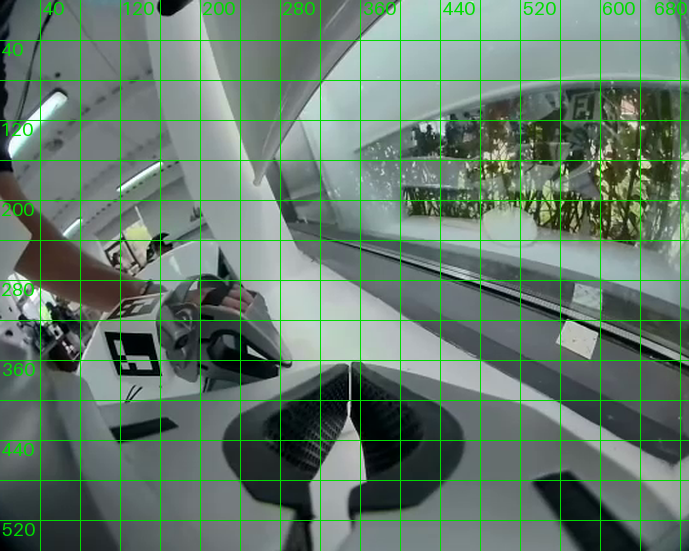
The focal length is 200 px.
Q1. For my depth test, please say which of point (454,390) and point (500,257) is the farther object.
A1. Point (500,257), by depth.

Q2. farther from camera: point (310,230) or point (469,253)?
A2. point (310,230)

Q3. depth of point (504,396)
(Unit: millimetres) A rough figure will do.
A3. Close to 157 mm.

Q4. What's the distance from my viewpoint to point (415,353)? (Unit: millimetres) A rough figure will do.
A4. It's roughly 258 mm from the lens.

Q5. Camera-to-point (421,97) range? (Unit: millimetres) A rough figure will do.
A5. 294 mm or so.

